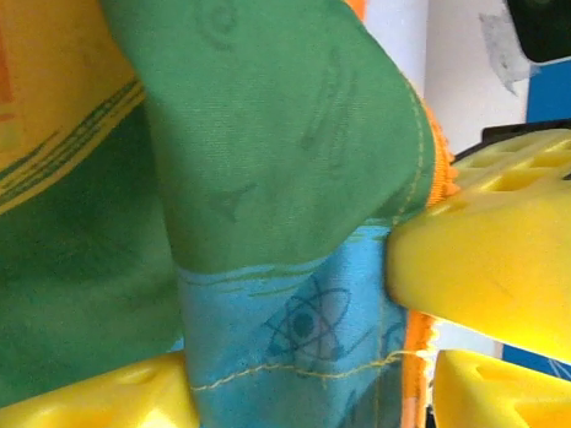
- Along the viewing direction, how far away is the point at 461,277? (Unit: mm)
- 88 millimeters
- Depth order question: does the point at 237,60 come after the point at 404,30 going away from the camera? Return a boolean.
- false
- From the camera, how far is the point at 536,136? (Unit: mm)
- 121 millimeters
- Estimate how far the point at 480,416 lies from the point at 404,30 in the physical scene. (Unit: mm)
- 484 millimeters
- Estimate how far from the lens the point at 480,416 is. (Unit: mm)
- 68 millimeters
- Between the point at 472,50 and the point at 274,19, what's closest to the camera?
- the point at 274,19
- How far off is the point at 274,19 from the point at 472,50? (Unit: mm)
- 626 millimeters
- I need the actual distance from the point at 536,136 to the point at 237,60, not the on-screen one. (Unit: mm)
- 87 millimeters
